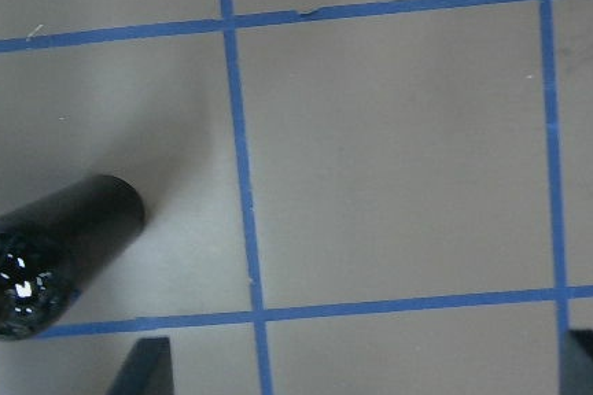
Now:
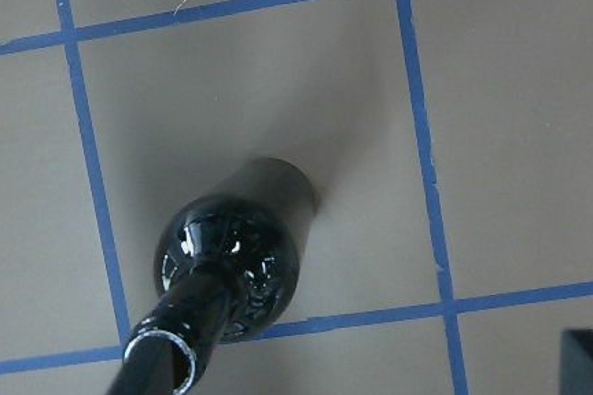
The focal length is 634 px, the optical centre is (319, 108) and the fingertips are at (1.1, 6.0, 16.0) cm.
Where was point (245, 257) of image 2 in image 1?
[23, 271]
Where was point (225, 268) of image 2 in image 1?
out of view
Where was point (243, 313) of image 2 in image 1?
[13, 317]
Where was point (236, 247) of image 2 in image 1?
[19, 263]
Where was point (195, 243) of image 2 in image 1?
out of view
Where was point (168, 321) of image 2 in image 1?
out of view
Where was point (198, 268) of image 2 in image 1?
out of view
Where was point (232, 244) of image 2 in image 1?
[14, 260]
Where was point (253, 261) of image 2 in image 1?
[31, 275]
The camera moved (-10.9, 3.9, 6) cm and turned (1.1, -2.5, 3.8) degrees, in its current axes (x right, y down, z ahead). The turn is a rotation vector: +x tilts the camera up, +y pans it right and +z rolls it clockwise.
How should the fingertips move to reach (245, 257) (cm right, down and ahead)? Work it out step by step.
Same point in image 1: (23, 271)
Lens distortion: small
Corrected for the turn = (23, 271) rotated by (-1.1, 2.5, -3.8) degrees = (66, 299)
Disparity in x = 66 − 245 = -179 px
Pixels from centre = 66 − 319 = -253 px
Depth = (focal length × move right − pixels from centre × move ahead) / disparity = (634 × (-10.9) − (-253) × 6) / (-179) = (-6910.6 − (-1518)) / (-179) = -5392.6 / (-179) = 30.1 cm
Right of the camera = (x − centre x) × depth / focal length = (245 − 319) × 30.1 / 634 = -3.5 cm
Down from the camera = (y − centre y) × depth / focal length = (257 − 108) × 30.1 / 634 = 7.1 cm
From the fingertips = (right, down, depth) − fingertips = (-3.5, 7.1, 30.1) − (1.1, 6.0, 16.0) = (-4.6, 1.1, 14.1) cm
Would closing now pinch that exact spot? no
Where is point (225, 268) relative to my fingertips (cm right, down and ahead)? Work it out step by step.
Same point in image 1: out of view, so can't triangulate
Depth by eye ≈ 28.2 cm
Right of the camera = (x − centre x) × depth / focal length = (225 − 319) × 28.2 / 634 = -4.2 cm
Down from the camera = (y − centre y) × depth / focal length = (268 − 108) × 28.2 / 634 = 7.1 cm
From the fingertips = (right, down, depth) − fingertips = (-4.2, 7.1, 28.2) − (1.1, 6.0, 16.0) = (-5.3, 1.1, 12.2) cm
Would closing now pinch that exact spot? no
